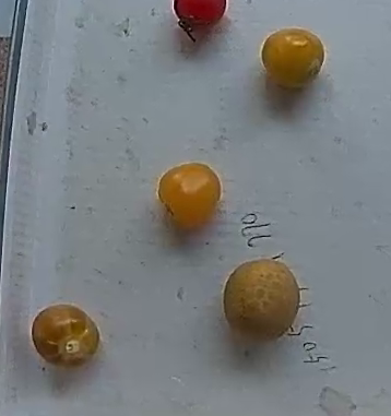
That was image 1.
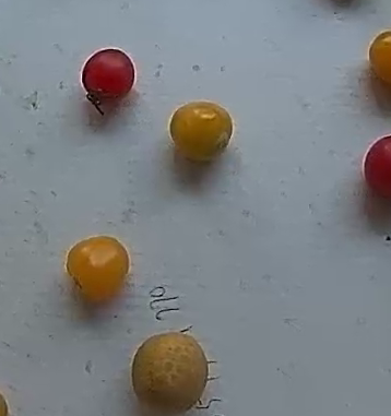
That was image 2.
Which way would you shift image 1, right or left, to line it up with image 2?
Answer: left
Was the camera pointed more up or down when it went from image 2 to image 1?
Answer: down
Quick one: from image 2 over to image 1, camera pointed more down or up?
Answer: down
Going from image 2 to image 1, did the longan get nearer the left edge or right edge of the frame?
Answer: right edge
